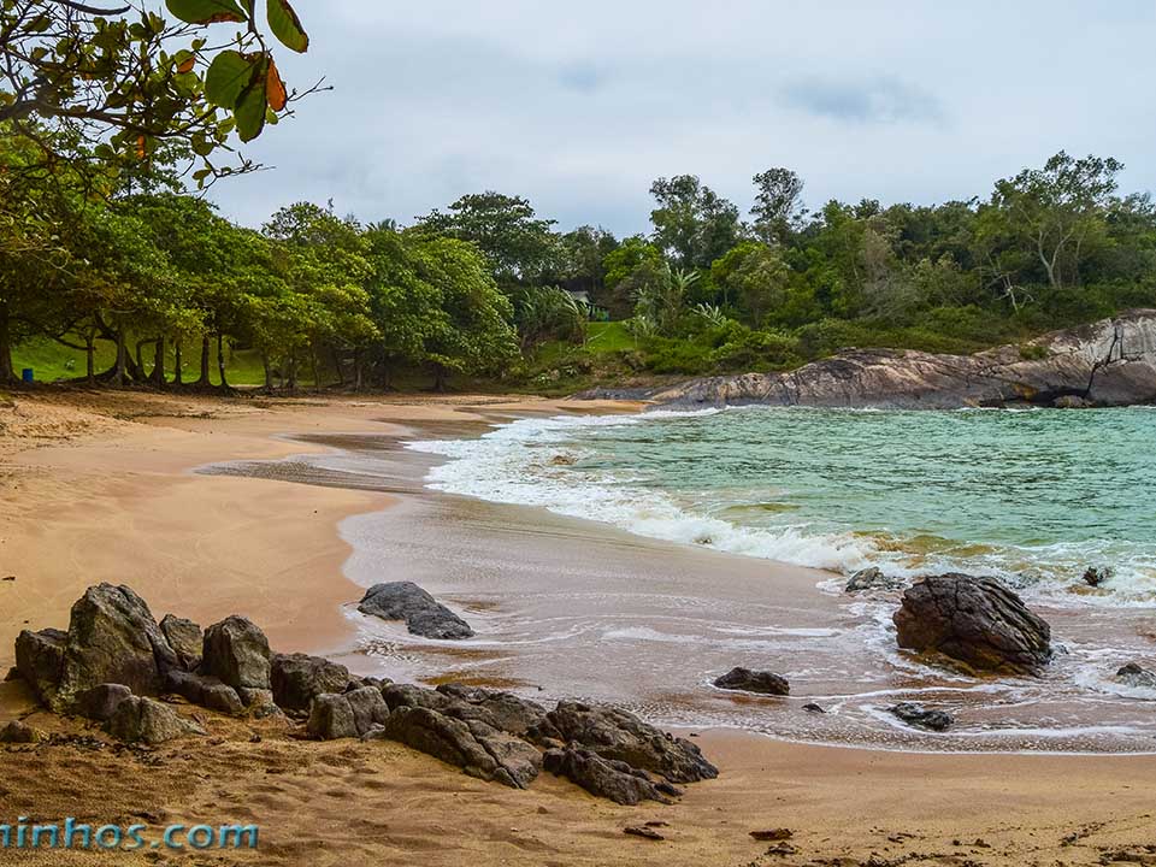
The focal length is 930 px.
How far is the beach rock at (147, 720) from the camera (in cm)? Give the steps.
Edge pixels: (110, 715), (189, 729)
True size ≈ 35.3 cm
Apparent size = √((189 - 110)² + (729 - 715)²) = 80 px
Distance = focal length · true size / apparent size = 930 · 35.3 / 80 = 410.4 cm
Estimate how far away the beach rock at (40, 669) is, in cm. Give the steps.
Edge pixels: (49, 628), (49, 710)
True size ≈ 39.9 cm
Apparent size = 710 - 628 = 82 px
Distance = focal length · true size / apparent size = 930 · 39.9 / 82 = 452.5 cm
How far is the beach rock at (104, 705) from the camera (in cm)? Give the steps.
Edge pixels: (78, 695), (133, 695)
True size ≈ 25.6 cm
Apparent size = 133 - 78 = 55 px
Distance = focal length · true size / apparent size = 930 · 25.6 / 55 = 432.9 cm
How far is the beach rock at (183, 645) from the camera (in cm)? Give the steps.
Edge pixels: (165, 614), (197, 667)
True size ≈ 35.7 cm
Apparent size = √((197 - 165)² + (667 - 614)²) = 62 px
Distance = focal length · true size / apparent size = 930 · 35.7 / 62 = 535.5 cm
